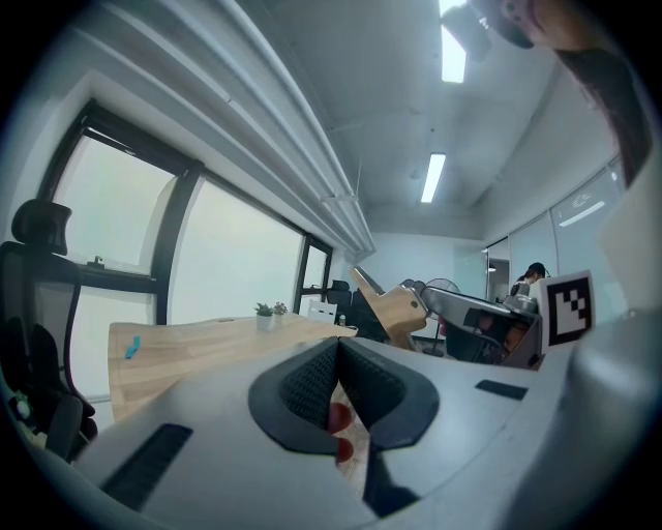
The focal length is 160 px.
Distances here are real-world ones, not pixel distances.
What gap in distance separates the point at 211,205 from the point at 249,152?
0.52 meters

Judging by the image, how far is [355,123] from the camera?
161.7cm

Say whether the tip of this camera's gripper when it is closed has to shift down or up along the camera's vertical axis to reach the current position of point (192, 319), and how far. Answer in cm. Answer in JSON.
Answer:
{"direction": "down", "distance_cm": 40.2}

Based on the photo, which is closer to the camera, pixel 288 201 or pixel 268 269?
pixel 288 201

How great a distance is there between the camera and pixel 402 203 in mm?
3575

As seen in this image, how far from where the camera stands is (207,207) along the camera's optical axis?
1.01 metres

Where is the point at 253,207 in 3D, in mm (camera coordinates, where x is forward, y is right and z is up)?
(1452, -810, 568)

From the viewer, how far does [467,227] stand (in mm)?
3022

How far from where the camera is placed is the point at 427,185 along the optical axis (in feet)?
7.05

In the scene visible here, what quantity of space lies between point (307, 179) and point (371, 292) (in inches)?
54.92

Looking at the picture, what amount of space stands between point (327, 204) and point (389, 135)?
143.8cm

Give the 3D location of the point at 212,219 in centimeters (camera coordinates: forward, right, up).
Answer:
(107.8, -99.3, 35.5)

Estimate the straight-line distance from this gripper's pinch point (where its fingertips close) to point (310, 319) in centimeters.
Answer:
140.2

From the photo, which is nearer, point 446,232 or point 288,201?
point 288,201

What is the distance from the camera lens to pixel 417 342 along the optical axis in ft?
9.54

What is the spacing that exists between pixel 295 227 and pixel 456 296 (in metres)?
2.08

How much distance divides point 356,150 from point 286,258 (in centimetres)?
205.8

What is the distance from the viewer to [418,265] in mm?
3318

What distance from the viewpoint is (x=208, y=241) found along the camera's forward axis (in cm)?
107.2

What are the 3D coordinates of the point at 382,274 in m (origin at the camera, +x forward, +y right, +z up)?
(3.579, 1.161, -0.283)

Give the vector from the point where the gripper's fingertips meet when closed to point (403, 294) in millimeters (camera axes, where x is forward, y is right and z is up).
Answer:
(69, 78, 15)

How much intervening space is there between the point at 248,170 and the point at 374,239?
329.6 cm

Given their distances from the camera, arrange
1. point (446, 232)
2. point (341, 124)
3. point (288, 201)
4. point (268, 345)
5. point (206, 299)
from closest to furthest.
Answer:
point (268, 345), point (206, 299), point (288, 201), point (341, 124), point (446, 232)

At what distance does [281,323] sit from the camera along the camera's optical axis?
44.67 inches

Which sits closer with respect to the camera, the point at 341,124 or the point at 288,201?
the point at 288,201

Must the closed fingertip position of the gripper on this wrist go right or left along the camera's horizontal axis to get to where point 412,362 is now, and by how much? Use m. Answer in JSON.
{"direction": "right", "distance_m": 0.028}

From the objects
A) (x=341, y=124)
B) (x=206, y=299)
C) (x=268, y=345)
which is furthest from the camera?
(x=341, y=124)
